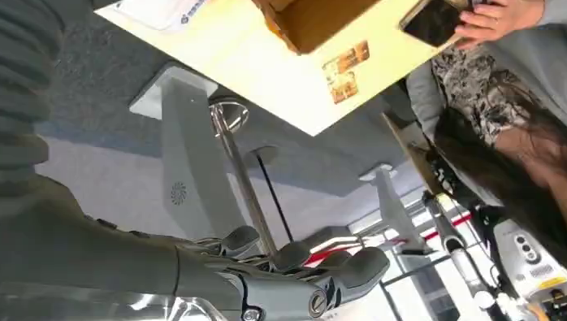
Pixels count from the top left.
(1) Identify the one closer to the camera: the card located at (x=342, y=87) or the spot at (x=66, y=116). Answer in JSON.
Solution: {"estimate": "card located at (x=342, y=87)"}
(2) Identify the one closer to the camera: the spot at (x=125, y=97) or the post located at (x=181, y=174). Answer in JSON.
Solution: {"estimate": "post located at (x=181, y=174)"}
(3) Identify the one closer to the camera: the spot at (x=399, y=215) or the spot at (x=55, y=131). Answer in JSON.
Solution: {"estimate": "spot at (x=55, y=131)"}
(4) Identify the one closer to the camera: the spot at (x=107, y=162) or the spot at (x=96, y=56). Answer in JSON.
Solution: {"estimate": "spot at (x=96, y=56)"}
